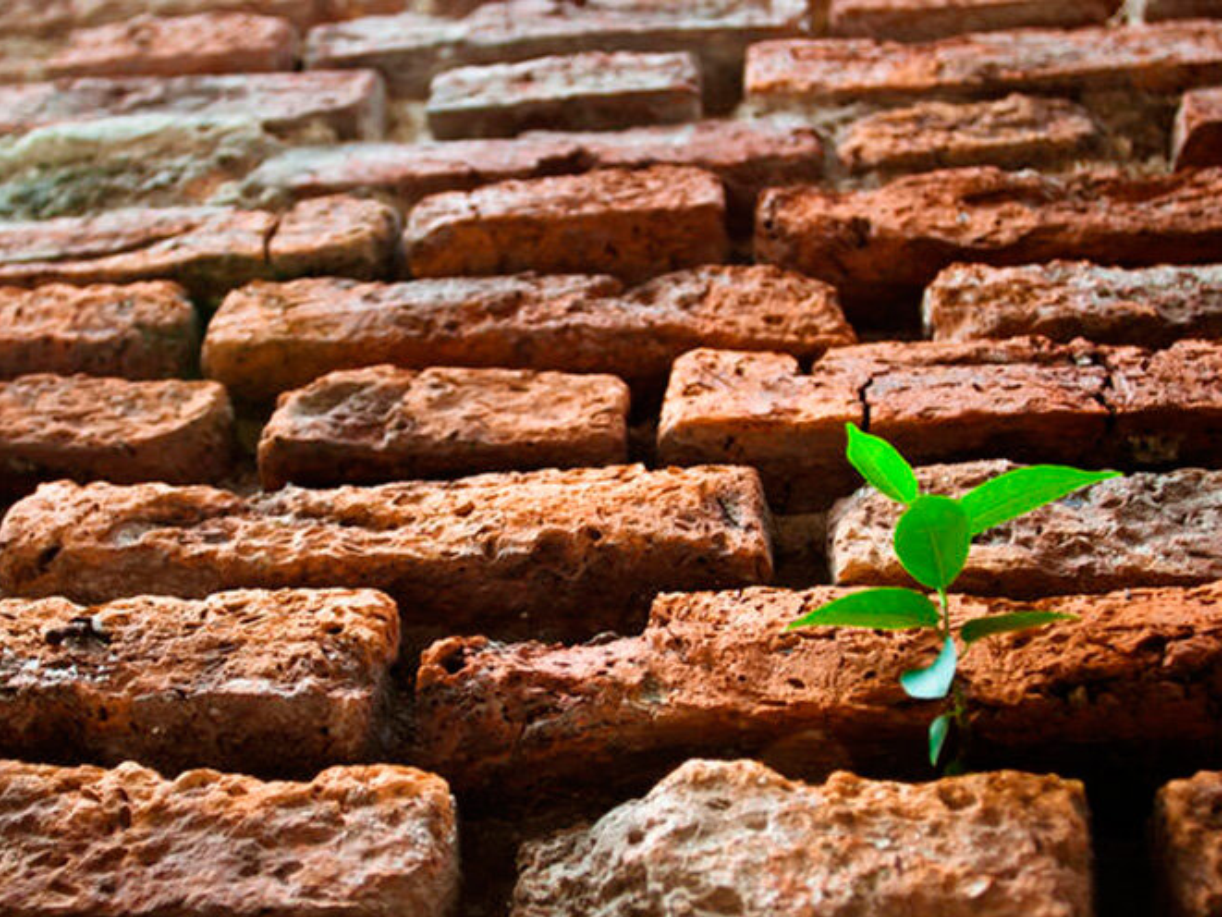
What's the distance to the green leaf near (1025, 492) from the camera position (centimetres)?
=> Estimated at 57.7 cm.
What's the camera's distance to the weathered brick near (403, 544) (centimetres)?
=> The weathered brick near (403, 544) sits about 67.5 cm away.
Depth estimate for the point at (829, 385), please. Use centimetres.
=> 70.2 cm or so.
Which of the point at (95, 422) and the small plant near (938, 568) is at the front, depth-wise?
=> I'd say the small plant near (938, 568).
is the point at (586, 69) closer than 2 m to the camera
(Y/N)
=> Y.
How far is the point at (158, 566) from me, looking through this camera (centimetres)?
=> Roughly 69.3 cm.
